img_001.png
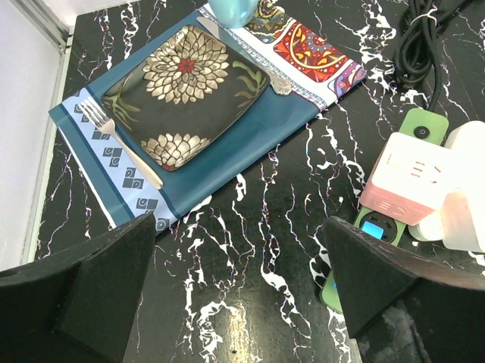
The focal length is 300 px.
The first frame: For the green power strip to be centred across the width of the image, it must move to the left.
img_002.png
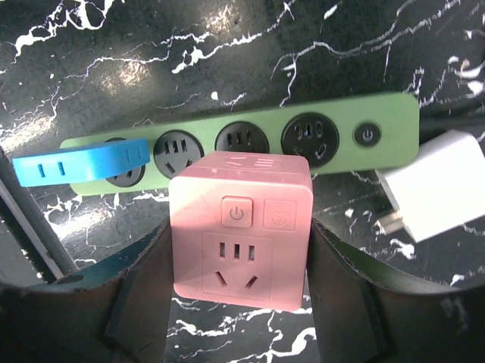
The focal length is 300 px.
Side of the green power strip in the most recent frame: right.
